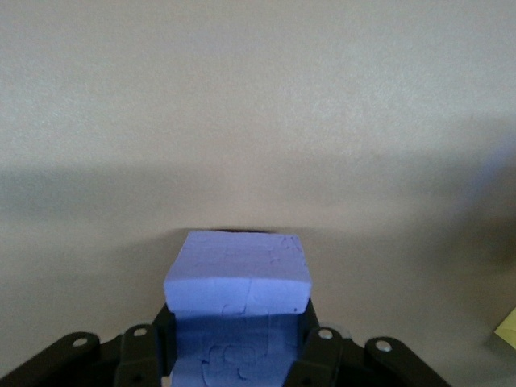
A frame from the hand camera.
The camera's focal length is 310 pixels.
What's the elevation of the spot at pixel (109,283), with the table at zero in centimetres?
about 0.0 cm
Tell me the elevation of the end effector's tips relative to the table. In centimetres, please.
about 4.5 cm
